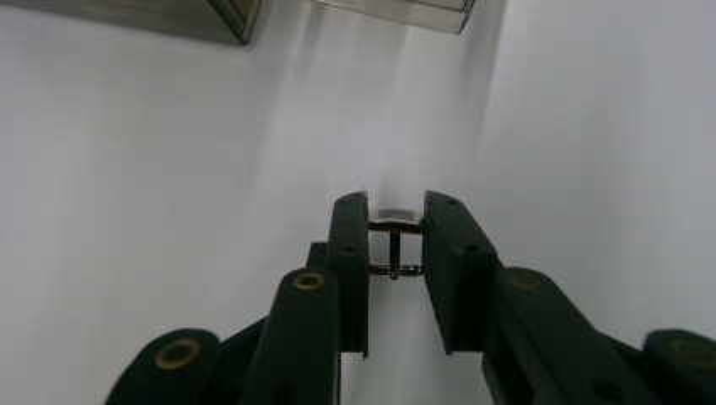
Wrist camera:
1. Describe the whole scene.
A black two-fingered gripper reaches in from the bottom of the view, holding a small metal buckle-like piece between its fingertips. Below it is a plain white surface with soft shadows. Parts of two clear or greyish containers show along the top edge.
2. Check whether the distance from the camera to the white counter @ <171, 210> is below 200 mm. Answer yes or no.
Yes
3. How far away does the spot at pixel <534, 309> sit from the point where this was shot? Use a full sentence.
The z-distance from the camera to the spot at pixel <534, 309> is 64 mm.
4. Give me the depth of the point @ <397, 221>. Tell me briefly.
From the lens, the point @ <397, 221> is about 98 mm away.
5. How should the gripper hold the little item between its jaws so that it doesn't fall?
Keep a steady, gentle grip on its sides.
